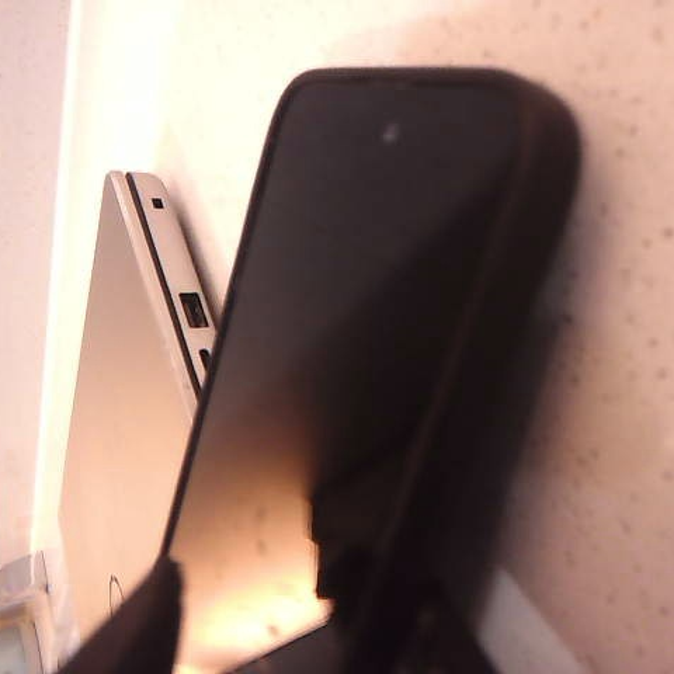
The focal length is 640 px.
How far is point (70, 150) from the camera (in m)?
0.357
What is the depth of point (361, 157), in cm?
9.8
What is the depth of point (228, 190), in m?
0.180
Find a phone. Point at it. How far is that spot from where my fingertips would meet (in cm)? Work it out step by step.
Where the fingertips would meet: pixel (298, 583), depth ≈ 9.6 cm
Phone: pixel (413, 190), depth ≈ 9.0 cm
Forward = object depth - fingertip depth = 9.0 - 9.6 = -0.6 cm
Right of the fingertips ≈ 1.7 cm
Down from the fingertips ≈ -5.7 cm
Total distance = √(forward² + right² + down²) = √((-0.6)² + 1.7² + (-5.7)²) = 6.0 cm
